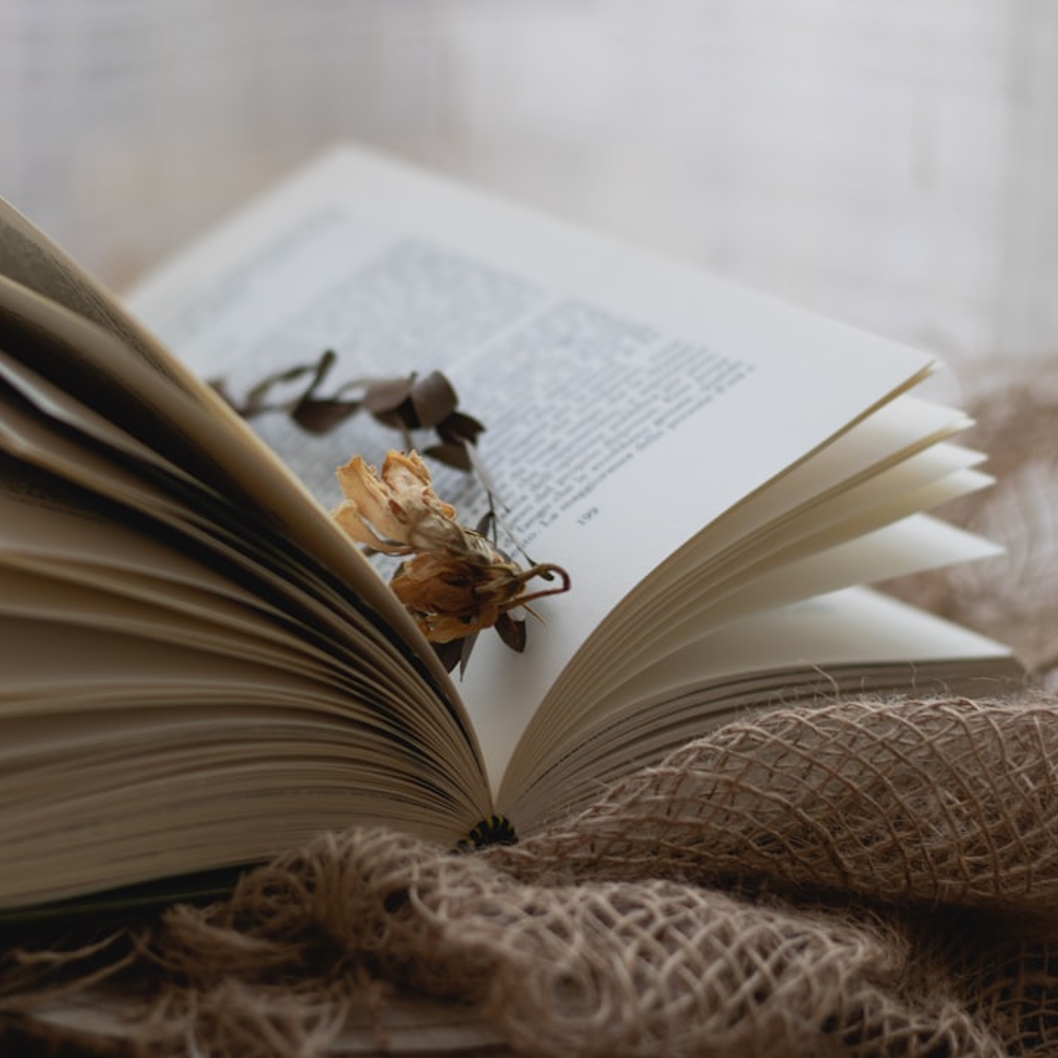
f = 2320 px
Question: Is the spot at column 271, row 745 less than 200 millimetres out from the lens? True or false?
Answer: False

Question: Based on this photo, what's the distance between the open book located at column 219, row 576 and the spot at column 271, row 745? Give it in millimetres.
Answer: Around 34 millimetres.

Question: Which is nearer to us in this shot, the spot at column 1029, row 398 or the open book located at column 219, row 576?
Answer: Looks like the open book located at column 219, row 576.

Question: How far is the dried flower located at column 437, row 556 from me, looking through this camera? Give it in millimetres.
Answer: Roughly 480 millimetres from the viewpoint.

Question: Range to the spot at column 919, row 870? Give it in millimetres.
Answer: I'd estimate 449 millimetres.

